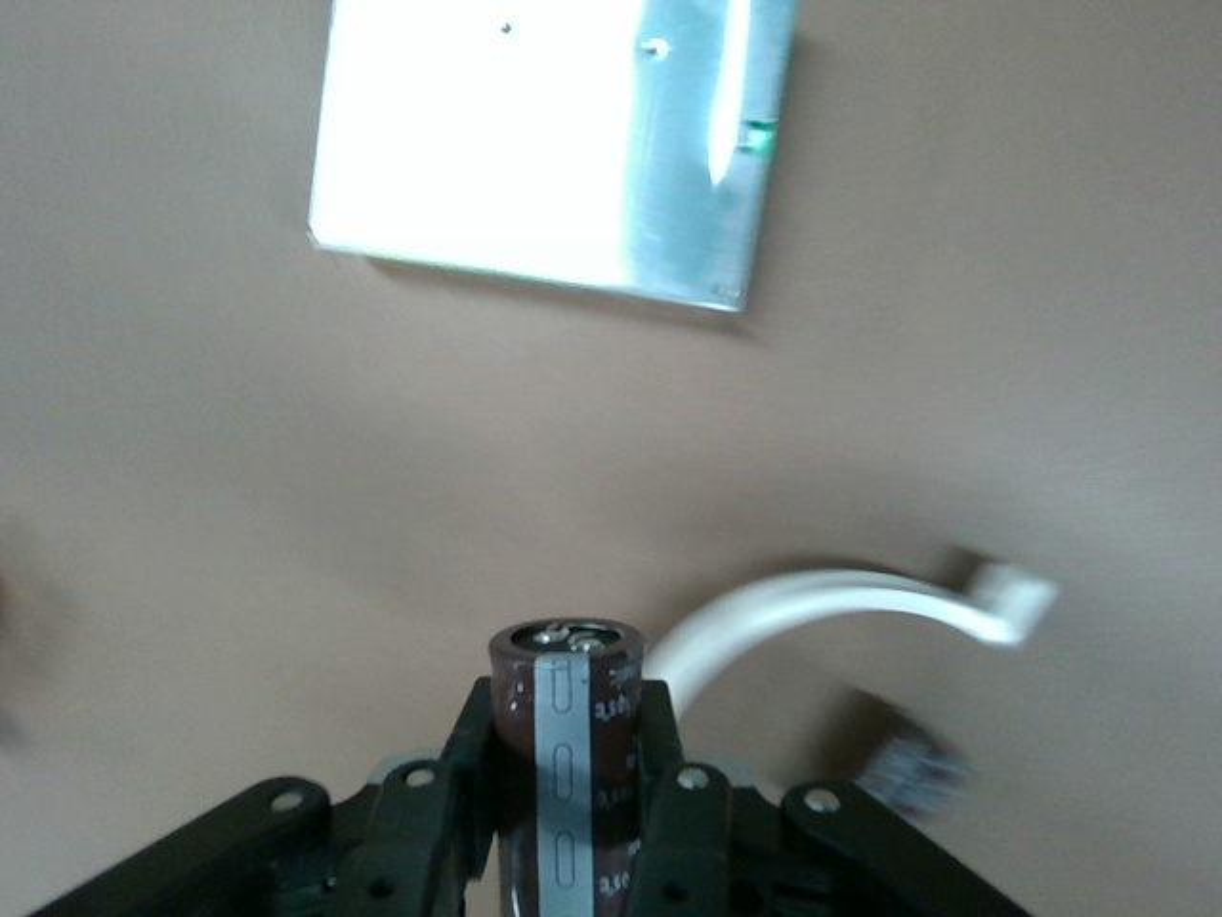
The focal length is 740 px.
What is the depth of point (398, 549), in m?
0.276
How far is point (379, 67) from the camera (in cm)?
21.2
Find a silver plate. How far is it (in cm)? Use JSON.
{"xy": [556, 144], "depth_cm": 21.3}
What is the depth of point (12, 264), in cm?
26.8
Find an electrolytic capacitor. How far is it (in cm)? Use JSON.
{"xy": [568, 698], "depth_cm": 12.6}
